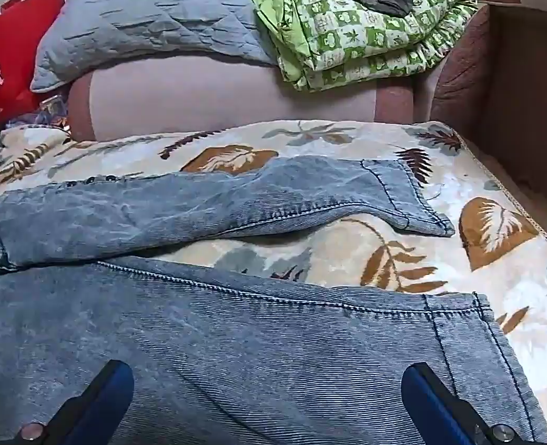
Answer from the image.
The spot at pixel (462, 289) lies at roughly 24.4 centimeters from the camera.
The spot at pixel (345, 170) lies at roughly 34.8 centimeters from the camera.
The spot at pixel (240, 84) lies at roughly 60.7 centimeters from the camera.
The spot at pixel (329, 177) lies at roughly 32.4 centimeters from the camera.
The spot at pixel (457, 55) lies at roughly 54.6 centimeters from the camera.
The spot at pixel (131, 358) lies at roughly 18.7 centimeters from the camera.
